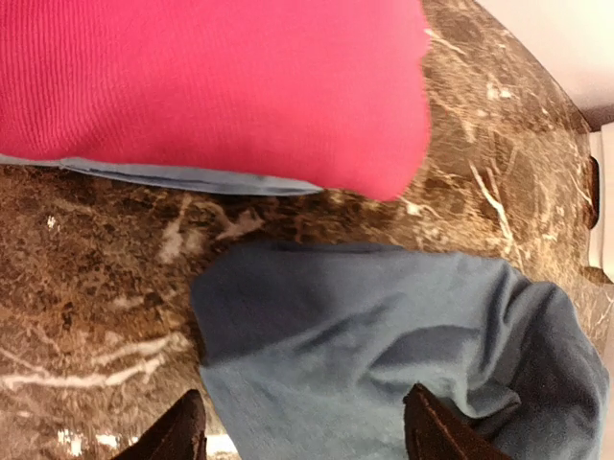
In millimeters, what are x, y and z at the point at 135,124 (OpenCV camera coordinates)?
(-36, -24, 65)

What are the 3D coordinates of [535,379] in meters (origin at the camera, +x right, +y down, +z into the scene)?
(0.178, 0.111, 0.185)

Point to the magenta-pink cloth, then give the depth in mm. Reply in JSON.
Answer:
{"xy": [211, 86], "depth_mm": 68}

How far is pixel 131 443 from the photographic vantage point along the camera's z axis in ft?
0.36

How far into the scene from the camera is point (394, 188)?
10.3 centimetres

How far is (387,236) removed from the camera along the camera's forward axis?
16.5 cm

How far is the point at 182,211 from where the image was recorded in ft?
0.40

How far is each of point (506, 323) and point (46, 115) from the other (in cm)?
26.7

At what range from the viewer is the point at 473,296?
191 mm

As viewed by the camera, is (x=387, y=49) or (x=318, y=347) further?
(x=318, y=347)

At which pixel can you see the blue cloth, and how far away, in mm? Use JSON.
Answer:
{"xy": [384, 335], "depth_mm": 154}

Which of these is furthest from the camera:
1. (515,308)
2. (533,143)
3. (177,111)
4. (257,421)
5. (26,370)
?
(533,143)

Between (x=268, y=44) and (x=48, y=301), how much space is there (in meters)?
0.12

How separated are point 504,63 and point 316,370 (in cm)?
29.4

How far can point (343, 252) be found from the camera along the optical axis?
0.15m

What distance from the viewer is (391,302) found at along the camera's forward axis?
0.16m

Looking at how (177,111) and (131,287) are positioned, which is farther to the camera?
(131,287)

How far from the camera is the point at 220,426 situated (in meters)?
0.13

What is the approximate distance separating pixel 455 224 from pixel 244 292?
5.41 inches
